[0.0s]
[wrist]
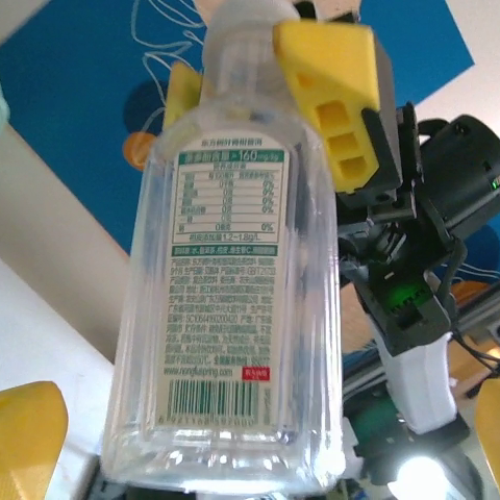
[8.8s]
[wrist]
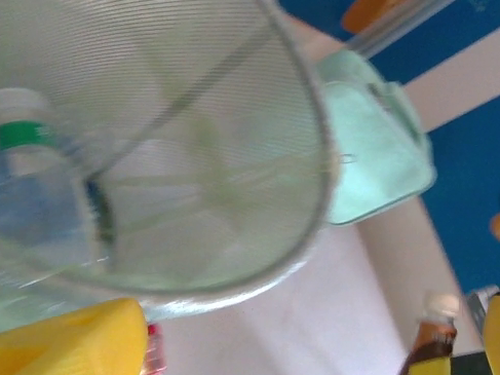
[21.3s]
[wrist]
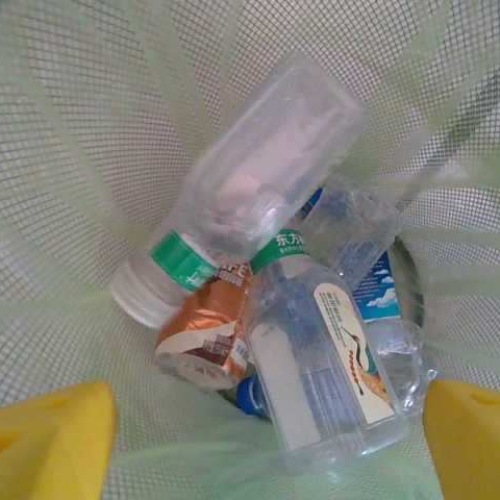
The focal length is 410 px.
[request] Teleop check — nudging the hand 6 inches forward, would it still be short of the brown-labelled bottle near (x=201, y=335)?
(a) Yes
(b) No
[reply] (b) No
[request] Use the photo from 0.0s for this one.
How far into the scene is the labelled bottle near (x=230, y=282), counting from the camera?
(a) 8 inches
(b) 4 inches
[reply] (b) 4 inches
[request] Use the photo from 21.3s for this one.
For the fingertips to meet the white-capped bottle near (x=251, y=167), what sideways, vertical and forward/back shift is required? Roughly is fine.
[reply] left 0 inches; up 1 inch; forward 5 inches
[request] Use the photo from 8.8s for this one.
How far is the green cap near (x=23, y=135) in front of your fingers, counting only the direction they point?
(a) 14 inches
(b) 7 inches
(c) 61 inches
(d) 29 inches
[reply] (b) 7 inches
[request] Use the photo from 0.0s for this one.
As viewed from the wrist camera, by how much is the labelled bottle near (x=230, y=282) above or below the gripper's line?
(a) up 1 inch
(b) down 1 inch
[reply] (a) up 1 inch
